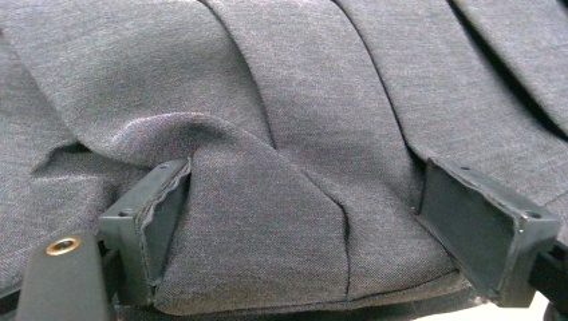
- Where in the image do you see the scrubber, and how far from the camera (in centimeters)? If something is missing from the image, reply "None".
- None
- Range to the surface at <15, 106>? Report lengths in centimeters. Reply in plain English.
- In this image, the depth of the surface at <15, 106> is roughly 10.5 cm.
- What's the length of the vector from the surface at <500, 107> to the surface at <277, 173>? Report lengths in centimeters. Reply in plain English.
- Between the surface at <500, 107> and the surface at <277, 173>, the distance is 12.0 cm.
